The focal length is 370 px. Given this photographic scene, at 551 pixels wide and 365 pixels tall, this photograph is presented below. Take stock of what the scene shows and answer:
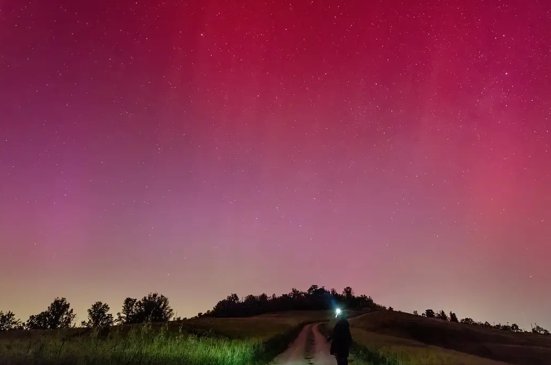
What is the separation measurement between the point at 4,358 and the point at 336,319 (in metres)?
10.5

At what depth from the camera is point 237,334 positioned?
35740 mm

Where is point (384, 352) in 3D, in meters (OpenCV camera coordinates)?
(6.58, 10.20, 21.64)

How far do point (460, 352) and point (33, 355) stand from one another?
3772 cm

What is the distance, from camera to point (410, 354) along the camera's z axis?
877 inches

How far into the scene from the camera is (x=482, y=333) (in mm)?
56274

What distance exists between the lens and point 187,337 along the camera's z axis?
741 inches

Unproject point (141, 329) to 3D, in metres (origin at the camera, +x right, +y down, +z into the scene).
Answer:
(-5.10, 5.79, 14.87)

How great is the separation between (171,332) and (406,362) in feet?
39.0

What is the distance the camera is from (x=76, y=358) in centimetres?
907

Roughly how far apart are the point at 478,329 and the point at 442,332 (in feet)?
35.6

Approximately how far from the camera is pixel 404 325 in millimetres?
65271

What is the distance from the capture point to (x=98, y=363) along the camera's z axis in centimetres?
915

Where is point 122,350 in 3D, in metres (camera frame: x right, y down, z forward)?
(-4.43, 4.99, 11.34)

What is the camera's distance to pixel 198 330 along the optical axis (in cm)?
3131

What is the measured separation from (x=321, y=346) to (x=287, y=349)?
13.1ft

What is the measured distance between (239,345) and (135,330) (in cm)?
832

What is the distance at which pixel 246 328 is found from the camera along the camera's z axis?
47.9 m
